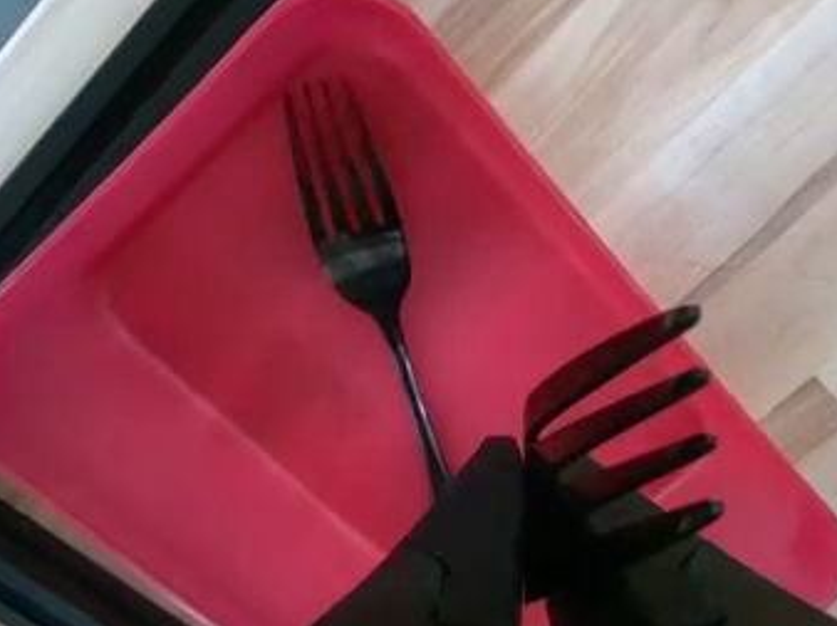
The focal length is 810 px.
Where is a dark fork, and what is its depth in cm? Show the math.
Position in the image: (355, 223)
Edges: (344, 298), (410, 277)
Size in the image = sqrt((410 - 344)^2 + (298 - 277)^2) = 69 px
Actual size: about 1.9 cm
Depth = focal length * actual size / size in the image = 810 * 1.9 / 69 = 22.3 cm
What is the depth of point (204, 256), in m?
0.220
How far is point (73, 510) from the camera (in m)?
0.177
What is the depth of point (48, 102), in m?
0.199
